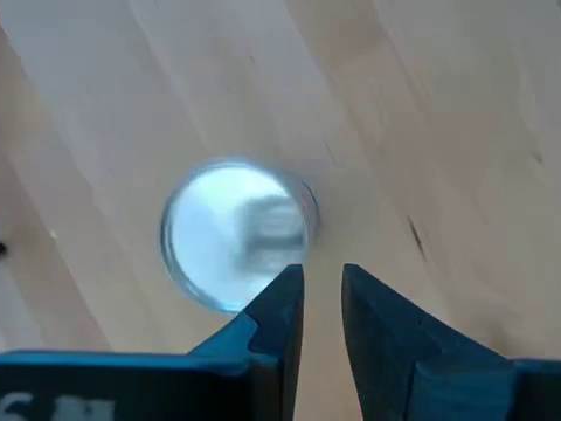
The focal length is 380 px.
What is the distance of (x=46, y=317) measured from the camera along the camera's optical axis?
29.8 cm

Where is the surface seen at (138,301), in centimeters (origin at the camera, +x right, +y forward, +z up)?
(-10.6, 28.4, -6.8)

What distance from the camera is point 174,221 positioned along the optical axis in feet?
0.562

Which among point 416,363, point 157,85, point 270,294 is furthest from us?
point 157,85

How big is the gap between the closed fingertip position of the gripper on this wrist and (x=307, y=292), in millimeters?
158

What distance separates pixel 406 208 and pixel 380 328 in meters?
0.188

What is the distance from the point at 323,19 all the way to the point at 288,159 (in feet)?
0.307

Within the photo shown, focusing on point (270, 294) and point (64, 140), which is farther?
point (64, 140)

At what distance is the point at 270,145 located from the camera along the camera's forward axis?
0.848 ft

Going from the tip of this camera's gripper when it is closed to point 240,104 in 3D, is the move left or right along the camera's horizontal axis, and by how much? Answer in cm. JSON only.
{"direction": "left", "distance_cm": 3.9}

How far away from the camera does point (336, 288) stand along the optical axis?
0.259 meters

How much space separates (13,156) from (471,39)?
0.335m

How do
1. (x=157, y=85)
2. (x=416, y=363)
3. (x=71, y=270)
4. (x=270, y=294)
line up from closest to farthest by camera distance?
(x=416, y=363) < (x=270, y=294) < (x=157, y=85) < (x=71, y=270)

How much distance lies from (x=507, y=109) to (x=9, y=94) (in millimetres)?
352

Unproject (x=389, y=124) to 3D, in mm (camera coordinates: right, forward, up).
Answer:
(71, 245, 56)

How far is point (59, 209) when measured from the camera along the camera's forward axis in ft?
0.947

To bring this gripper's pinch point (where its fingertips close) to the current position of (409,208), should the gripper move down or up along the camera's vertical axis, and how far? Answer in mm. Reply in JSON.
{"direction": "up", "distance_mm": 21}

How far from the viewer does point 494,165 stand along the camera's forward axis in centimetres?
23.6

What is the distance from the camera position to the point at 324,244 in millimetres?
258

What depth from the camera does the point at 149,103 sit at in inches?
10.64

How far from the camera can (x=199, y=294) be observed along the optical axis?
17.2cm

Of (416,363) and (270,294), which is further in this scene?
(270,294)

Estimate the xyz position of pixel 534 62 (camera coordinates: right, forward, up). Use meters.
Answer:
(0.156, 0.228, 0.090)

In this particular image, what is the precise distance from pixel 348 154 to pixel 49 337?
0.890 ft

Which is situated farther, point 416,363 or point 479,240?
point 479,240

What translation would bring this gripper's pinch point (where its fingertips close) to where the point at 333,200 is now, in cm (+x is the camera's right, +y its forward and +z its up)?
(2.4, 14.5, 2.7)

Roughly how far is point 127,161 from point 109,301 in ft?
0.350
